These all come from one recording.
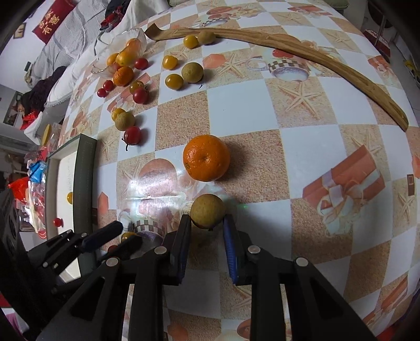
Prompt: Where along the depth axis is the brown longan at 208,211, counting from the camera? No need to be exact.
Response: 11 cm

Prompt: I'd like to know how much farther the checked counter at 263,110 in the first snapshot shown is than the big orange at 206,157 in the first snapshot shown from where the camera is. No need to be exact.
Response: 2 cm

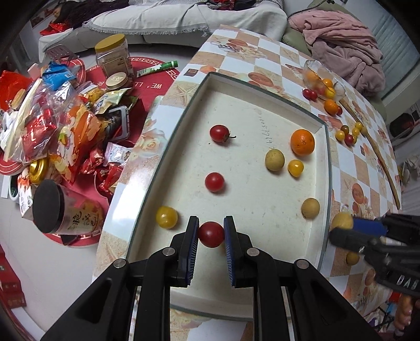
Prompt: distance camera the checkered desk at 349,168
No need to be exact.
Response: 24 cm

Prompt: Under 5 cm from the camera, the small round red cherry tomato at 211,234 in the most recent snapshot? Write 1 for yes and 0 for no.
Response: 0

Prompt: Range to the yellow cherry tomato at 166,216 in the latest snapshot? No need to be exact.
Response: 15 cm

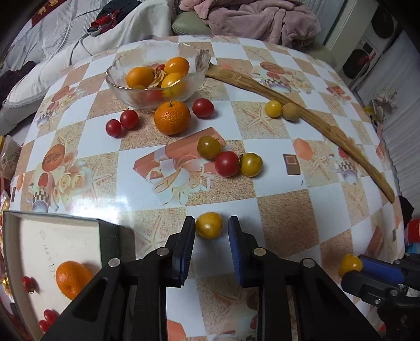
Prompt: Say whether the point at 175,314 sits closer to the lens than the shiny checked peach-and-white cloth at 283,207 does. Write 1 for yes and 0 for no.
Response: 1

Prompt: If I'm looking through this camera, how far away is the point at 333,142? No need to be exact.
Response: 19 cm

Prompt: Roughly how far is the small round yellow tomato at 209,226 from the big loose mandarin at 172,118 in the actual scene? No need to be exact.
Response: 10 cm

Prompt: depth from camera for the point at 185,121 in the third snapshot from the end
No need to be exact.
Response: 17 cm

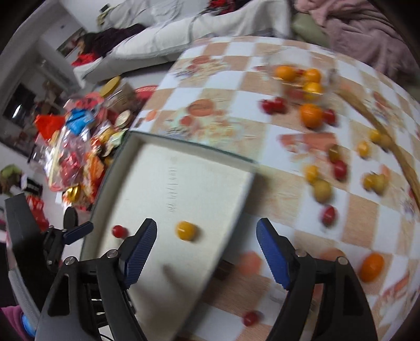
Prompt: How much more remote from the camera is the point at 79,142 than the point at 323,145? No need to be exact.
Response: 30 cm

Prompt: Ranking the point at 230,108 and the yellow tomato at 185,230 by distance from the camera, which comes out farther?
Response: The point at 230,108

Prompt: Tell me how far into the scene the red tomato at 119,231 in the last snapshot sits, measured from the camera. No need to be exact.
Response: 21 cm

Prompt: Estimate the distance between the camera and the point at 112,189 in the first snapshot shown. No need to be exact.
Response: 19 cm

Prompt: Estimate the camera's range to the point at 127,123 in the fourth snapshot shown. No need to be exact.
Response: 52 cm

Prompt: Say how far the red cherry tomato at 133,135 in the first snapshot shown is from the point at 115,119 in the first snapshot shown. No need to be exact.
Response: 5 cm

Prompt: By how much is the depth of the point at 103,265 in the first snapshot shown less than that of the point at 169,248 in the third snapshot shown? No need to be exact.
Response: 2 cm

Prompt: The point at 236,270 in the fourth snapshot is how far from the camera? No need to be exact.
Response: 16 cm

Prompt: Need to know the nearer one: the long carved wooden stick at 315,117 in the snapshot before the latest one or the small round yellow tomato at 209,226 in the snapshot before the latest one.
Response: The small round yellow tomato

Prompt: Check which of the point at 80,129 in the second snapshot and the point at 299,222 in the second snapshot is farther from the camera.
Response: The point at 80,129 in the second snapshot

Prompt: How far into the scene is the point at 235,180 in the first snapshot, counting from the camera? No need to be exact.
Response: 14 cm

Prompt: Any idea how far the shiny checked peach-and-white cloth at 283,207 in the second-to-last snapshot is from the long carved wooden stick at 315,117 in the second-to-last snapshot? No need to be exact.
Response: 15 cm

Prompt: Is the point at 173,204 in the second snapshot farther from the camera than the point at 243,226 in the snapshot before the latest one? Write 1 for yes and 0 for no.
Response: 1

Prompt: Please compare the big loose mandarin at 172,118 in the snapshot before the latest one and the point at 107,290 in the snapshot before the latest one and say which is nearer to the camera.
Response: The point at 107,290 in the snapshot before the latest one

